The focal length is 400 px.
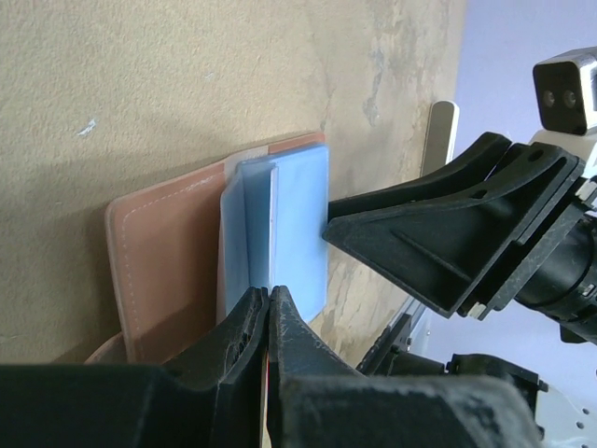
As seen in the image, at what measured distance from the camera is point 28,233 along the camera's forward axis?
0.338 ft

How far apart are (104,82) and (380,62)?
0.240m

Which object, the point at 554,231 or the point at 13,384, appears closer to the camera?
the point at 13,384

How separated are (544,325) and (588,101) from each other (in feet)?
1.766

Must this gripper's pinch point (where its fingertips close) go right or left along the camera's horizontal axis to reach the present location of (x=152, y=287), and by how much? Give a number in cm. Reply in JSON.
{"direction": "left", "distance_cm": 4.0}

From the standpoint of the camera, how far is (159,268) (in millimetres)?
138

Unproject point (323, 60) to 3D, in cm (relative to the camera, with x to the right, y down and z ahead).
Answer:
(1.4, -9.2, 22.7)

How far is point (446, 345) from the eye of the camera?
0.724 metres

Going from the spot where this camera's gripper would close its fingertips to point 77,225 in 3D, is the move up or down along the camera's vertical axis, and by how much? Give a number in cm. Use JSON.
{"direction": "up", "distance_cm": 2.6}

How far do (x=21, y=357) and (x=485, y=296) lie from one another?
8.13 inches

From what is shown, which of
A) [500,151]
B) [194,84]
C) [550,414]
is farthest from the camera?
[550,414]

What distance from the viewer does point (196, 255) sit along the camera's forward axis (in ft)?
0.508

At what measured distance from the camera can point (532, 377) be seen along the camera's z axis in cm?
38.9

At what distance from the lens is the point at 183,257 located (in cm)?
14.9

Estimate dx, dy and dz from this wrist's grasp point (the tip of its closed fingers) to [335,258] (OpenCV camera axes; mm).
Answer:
(37, -1, 147)

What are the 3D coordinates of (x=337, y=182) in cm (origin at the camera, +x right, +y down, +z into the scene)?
(2.6, -2.8, 27.6)

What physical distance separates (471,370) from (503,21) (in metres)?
0.472

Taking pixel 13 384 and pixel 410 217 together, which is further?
pixel 410 217

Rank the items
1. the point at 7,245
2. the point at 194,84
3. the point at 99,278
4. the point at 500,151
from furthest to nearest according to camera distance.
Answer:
1. the point at 500,151
2. the point at 194,84
3. the point at 99,278
4. the point at 7,245

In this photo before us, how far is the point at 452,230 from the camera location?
213mm

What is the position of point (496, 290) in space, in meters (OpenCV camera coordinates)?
(0.104, 0.035, 0.211)

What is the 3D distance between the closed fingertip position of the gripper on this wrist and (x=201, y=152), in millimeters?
61

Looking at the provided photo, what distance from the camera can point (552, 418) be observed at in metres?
0.365

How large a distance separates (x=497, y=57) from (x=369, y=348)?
0.450 metres

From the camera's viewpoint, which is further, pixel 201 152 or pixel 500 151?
pixel 500 151

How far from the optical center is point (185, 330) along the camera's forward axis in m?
0.156

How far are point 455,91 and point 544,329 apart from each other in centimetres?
39.7
